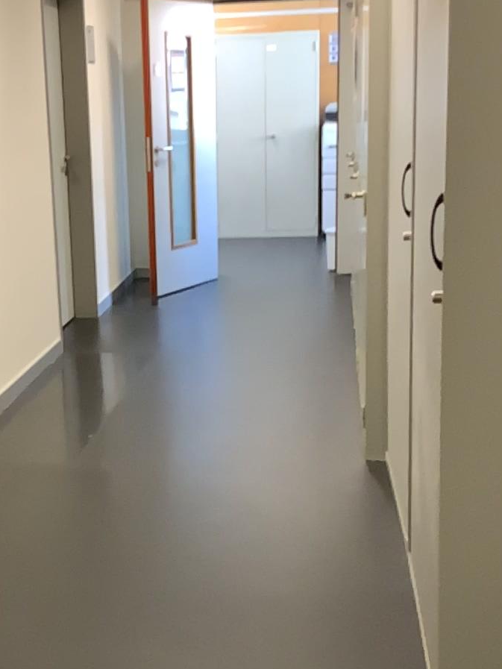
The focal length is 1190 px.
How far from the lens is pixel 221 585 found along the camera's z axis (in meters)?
3.34

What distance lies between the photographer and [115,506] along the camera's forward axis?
3.98 metres

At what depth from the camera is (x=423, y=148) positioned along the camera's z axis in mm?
2366

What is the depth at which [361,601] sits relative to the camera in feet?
10.6

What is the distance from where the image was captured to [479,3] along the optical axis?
7.30 feet

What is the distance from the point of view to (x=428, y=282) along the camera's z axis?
2418mm

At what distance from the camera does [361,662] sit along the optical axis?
2872mm

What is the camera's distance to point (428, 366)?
245 centimetres
